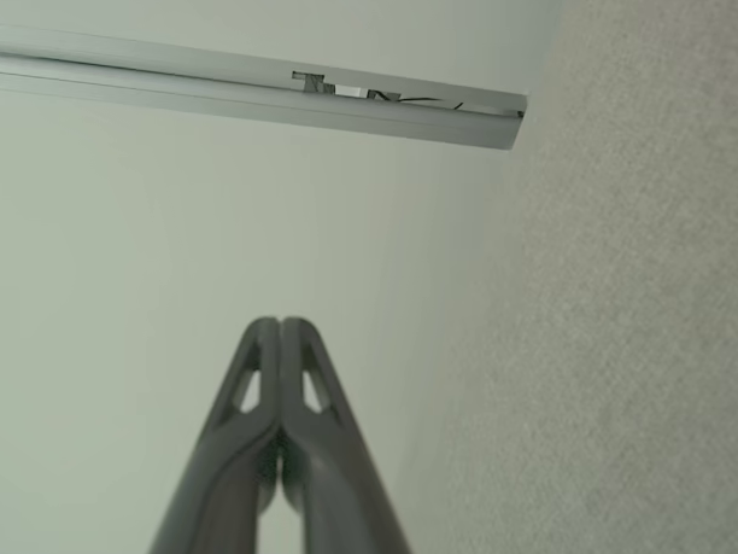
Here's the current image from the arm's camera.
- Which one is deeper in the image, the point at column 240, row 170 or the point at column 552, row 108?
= point at column 240, row 170
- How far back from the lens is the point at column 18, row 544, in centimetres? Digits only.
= 107.2
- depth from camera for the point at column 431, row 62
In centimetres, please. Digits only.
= 65.5
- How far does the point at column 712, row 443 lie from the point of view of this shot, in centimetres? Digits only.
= 19.8
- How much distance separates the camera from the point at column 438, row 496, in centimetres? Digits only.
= 42.9
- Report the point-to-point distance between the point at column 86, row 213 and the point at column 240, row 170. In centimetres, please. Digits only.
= 20.4
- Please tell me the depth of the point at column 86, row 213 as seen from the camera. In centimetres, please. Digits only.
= 70.0
